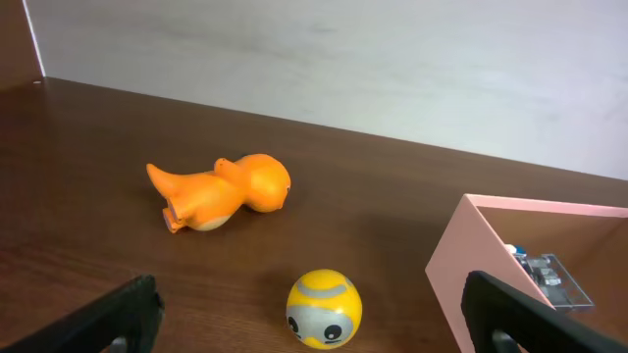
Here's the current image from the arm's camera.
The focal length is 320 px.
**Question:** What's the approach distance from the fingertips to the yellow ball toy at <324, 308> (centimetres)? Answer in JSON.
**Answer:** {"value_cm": 9.1}

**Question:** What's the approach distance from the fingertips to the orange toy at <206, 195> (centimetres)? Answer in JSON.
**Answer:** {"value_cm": 19.6}

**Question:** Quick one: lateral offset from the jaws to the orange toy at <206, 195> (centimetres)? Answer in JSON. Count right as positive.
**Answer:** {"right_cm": -10.4}

